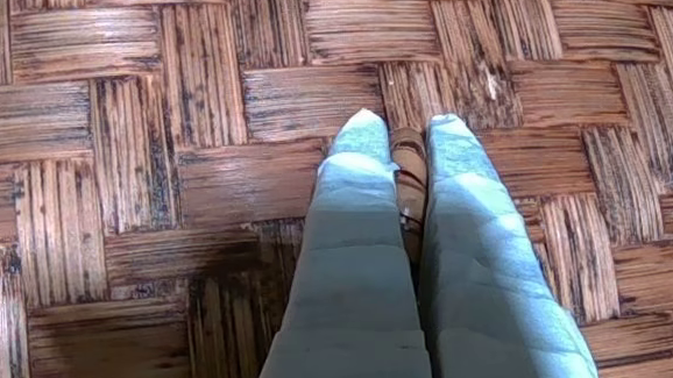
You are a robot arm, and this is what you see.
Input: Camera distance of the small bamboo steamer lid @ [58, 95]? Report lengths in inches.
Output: approximately 5.4 inches
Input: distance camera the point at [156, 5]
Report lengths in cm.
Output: approximately 14.3 centimetres
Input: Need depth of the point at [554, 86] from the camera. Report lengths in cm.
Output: approximately 15.4 centimetres
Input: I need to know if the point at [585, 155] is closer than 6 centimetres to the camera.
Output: nope
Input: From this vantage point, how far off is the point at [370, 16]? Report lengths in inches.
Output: approximately 5.9 inches
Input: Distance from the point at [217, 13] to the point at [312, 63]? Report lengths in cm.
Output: approximately 2.1 centimetres
